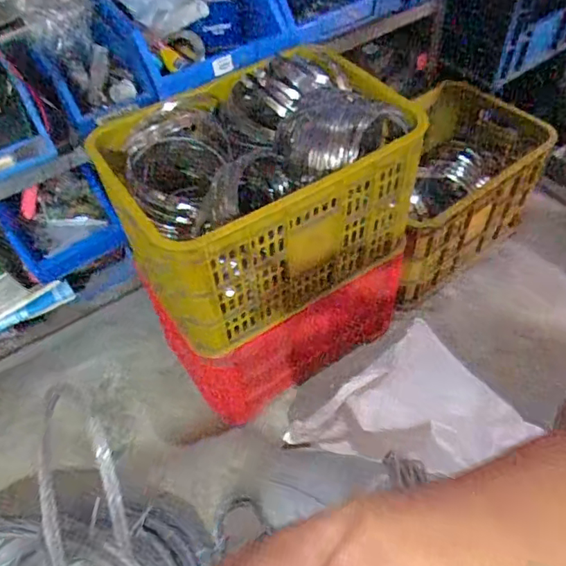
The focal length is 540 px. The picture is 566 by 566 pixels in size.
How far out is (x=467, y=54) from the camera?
1.676 m

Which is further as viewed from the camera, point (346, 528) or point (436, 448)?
point (436, 448)

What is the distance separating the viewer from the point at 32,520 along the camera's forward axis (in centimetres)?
108.4

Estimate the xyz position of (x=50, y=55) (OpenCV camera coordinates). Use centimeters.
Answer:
(-44.8, -43.8, 103.1)

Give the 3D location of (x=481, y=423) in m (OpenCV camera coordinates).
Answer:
(0.414, 0.293, 1.126)

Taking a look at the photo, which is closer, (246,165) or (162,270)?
(162,270)

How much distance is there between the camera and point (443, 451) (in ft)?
3.439

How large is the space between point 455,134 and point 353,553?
144.0cm

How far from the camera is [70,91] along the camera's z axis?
101.0 cm

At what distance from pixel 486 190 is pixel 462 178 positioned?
7.53 inches

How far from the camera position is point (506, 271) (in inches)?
61.49

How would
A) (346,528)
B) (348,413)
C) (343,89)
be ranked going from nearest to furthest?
(346,528) → (343,89) → (348,413)

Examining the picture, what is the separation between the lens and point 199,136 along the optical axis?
972 mm

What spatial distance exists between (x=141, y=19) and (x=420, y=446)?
1.057m

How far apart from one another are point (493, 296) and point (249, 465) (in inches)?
30.25

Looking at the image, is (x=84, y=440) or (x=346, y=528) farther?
(x=84, y=440)

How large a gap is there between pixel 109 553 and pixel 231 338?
1.619 ft

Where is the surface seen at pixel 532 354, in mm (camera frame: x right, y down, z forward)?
(660, 190, 1435)

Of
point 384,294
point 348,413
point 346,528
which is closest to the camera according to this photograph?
point 346,528

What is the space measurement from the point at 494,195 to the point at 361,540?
3.994 feet

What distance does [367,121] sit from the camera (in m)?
0.926

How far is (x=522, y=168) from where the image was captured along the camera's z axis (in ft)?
4.396

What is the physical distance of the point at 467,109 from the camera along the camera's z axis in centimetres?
149.5
